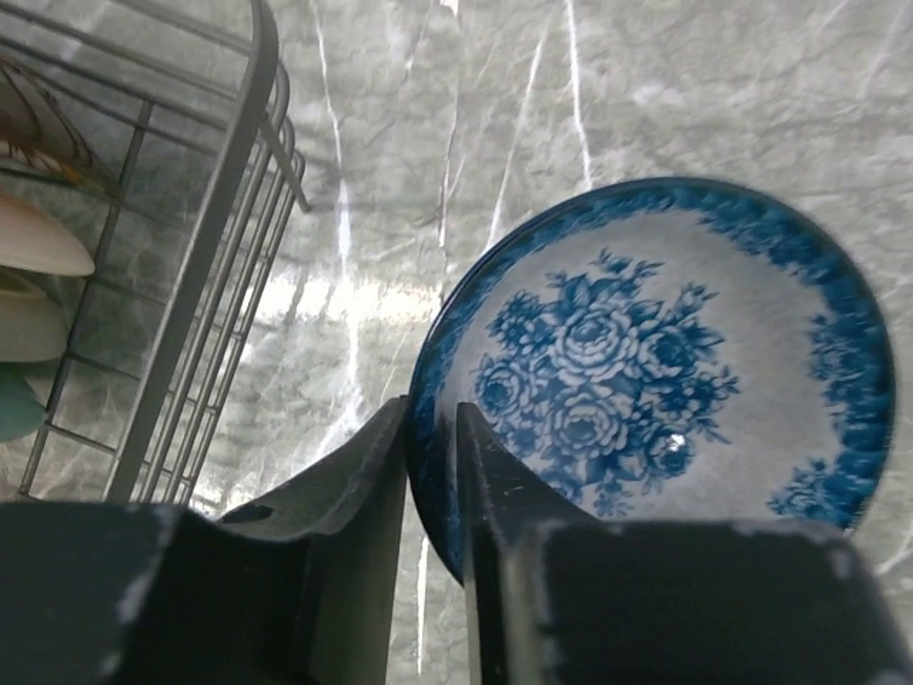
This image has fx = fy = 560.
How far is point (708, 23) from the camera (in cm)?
21.4
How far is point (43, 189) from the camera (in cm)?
23.0
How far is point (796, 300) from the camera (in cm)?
13.5
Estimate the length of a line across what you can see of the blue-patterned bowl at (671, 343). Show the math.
Physical span ≈ 11.1 cm
Edge pixels: (411, 396), (886, 335)
Span in the image = √((886 - 411)² + (396 - 335)²) = 479 px
